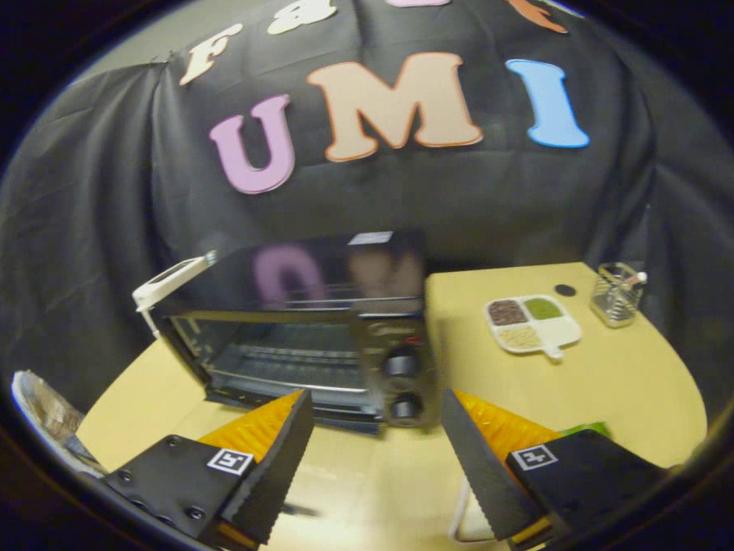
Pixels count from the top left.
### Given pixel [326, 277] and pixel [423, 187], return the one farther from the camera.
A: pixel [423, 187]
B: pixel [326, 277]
A

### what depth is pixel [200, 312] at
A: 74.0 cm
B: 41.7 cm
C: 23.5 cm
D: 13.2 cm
C

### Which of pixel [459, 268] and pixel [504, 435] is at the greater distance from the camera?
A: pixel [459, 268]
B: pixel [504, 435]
A

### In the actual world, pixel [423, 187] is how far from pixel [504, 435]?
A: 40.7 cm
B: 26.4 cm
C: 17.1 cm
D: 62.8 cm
D

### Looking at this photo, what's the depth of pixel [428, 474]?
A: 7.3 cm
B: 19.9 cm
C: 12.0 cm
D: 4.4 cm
B

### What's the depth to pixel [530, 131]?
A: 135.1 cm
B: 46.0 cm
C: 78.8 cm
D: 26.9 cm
B

